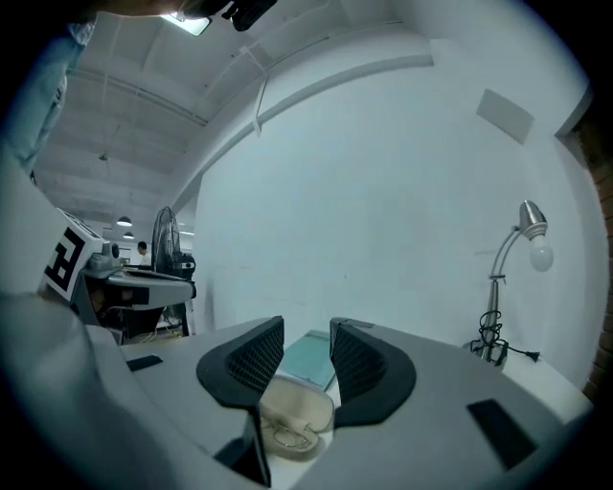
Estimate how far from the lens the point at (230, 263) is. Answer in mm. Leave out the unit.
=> 851
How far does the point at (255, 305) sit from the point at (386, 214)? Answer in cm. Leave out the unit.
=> 72.5
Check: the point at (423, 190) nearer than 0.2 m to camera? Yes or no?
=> No
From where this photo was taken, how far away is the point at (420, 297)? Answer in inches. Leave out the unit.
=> 14.2
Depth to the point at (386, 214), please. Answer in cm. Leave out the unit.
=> 43.9
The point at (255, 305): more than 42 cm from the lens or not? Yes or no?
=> Yes
